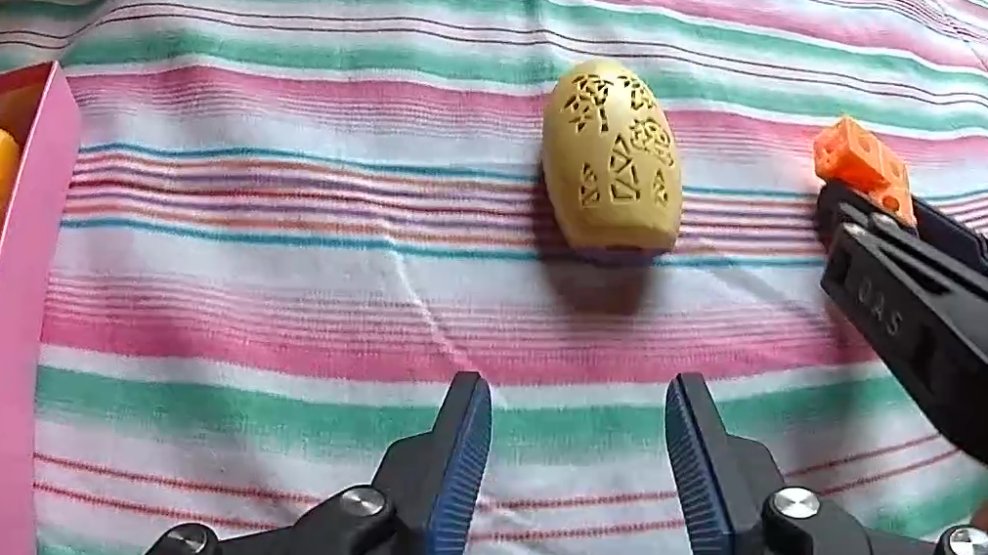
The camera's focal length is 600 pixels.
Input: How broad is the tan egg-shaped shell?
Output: That'd be about 42 mm.
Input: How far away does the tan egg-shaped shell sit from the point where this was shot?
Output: 174 mm or so.
